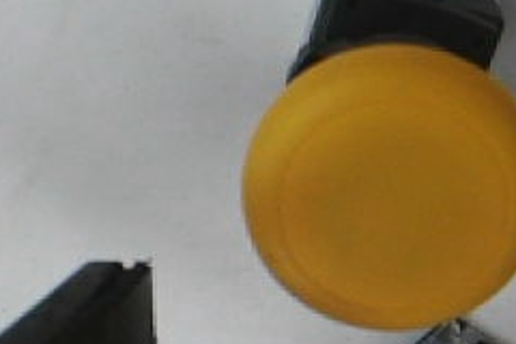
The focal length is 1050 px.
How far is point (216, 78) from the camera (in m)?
0.204
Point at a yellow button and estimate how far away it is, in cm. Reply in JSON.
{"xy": [394, 164], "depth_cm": 12.8}
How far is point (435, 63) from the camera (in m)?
0.127
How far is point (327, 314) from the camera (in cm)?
13.6
